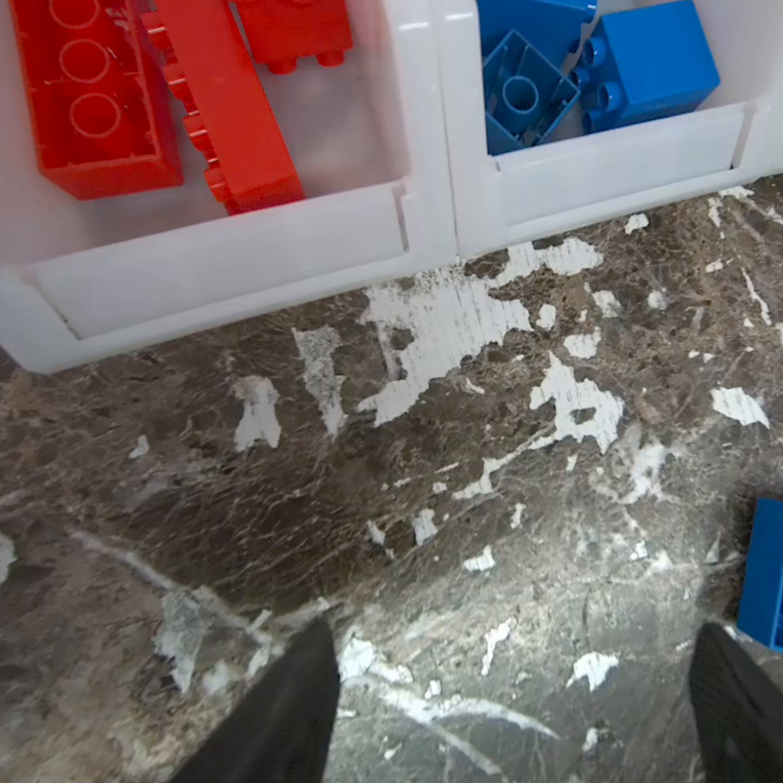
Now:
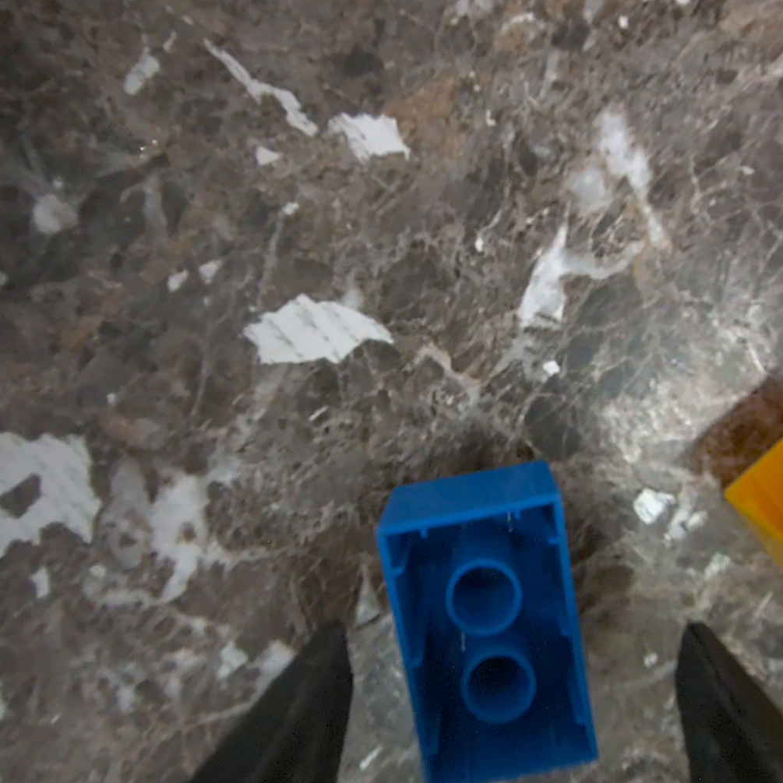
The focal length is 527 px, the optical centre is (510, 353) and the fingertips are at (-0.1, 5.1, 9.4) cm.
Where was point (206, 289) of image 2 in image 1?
[703, 364]
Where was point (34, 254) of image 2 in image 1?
[642, 312]
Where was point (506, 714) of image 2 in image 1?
out of view
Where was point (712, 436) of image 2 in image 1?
out of view
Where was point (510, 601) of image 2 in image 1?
out of view
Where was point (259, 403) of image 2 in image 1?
[704, 426]
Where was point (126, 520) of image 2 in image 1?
[624, 451]
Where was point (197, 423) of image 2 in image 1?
[675, 421]
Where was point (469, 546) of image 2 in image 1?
out of view
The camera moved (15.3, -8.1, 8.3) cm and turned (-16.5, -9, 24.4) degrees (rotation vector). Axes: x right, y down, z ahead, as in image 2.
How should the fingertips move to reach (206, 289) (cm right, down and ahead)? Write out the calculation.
Same point in image 1: (703, 364)
Lens distortion: small
With the camera's turn undone = (703, 364) rotated by (16.5, 9, -24.4) degrees = (768, 95)
Disparity in x = 768 - 206 = 562 px
Pixels from centre = 768 - 510 = 258 px
Depth = (focal length · move right - pixels from centre · move ahead) / disparity = (527 · 15.3 - 258 · 8.3) / 562 = (8063.1 - 2141.4) / 562 = 5921.7 / 562 = 10.5 cm
Right of the camera = (x - centre x) · depth / focal length = (206 - 510) · 10.5 / 527 = -6.1 cm
Down from the camera = (y - centre y) · depth / focal length = (289 - 353) · 10.5 / 527 = -1.3 cm
Offset = (right, down, depth) - fingertips = (-6.1, -1.3, 10.5) - (-0.1, 5.1, 9.4) = (-6.0, -6.4, 1.1) cm
Would the fingertips close on that exact spot? no
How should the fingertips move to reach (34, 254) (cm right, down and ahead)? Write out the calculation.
Same point in image 1: (642, 312)
Lens distortion: small
With the camera's turn undone = (642, 312) rotated by (16.5, 9, -24.4) degrees = (679, 70)
Disparity in x = 679 - 34 = 645 px
Pixels from centre = 679 - 510 = 169 px
Depth = (focal length · move right - pixels from centre · move ahead) / disparity = (527 · 15.3 - 169 · 8.3) / 645 = (8063.1 - 1402.7) / 645 = 6660.4 / 645 = 10.3 cm
Right of the camera = (x - centre x) · depth / focal length = (34 - 510) · 10.3 / 527 = -9.3 cm
Down from the camera = (y - centre y) · depth / focal length = (254 - 353) · 10.3 / 527 = -1.9 cm
Offset = (right, down, depth) - fingertips = (-9.3, -1.9, 10.3) - (-0.1, 5.1, 9.4) = (-9.2, -7.0, 0.9) cm
Would the fingertips close on that exact spot? no
